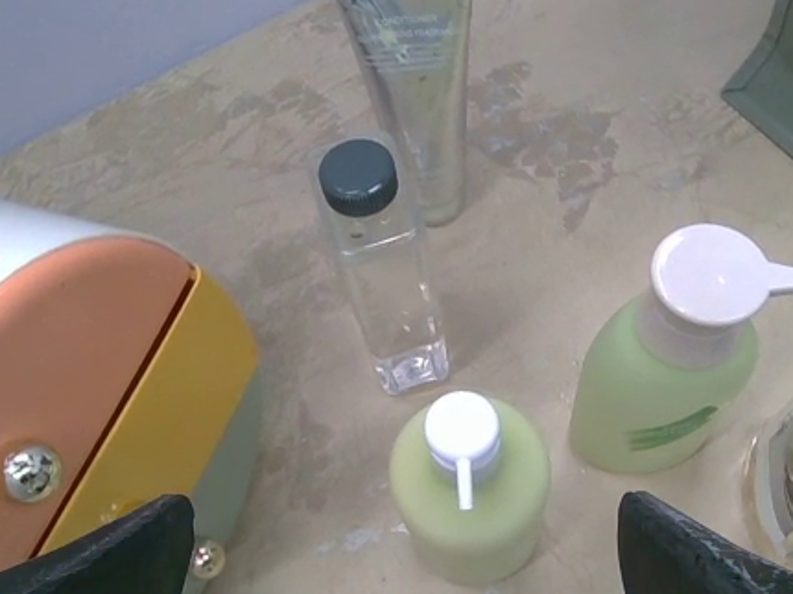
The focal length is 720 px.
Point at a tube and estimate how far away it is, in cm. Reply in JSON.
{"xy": [402, 4], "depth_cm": 37.4}
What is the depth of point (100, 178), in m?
0.57
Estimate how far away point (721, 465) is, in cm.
44.1
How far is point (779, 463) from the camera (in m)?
0.37
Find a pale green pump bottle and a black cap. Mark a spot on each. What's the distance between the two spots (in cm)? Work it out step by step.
Pale green pump bottle: at (674, 356), depth ~ 31.1 cm
Black cap: at (356, 170), depth ~ 32.7 cm
Difference across the image ~ 16.4 cm
Depth difference = 32.7 - 31.1 = 1.6 cm
Distance = sqrt(difference across the image**2 + depth difference**2) = sqrt(16.4**2 + 1.6**2) = 16.5 cm
